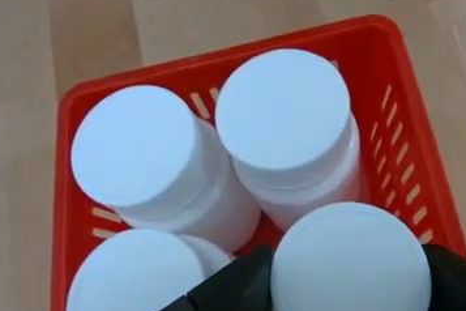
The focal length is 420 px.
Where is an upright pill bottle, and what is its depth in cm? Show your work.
Position in the image: (349, 284)
Edges: (272, 285), (430, 285)
Size in the image = 430 − 272 = 158 px
Real size ≈ 3.3 cm
Distance from the camera = focal length × real size / size in the image = 420 × 3.3 / 158 = 8.8 cm
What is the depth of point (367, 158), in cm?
16.9
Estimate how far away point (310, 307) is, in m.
0.089
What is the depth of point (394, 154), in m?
0.143
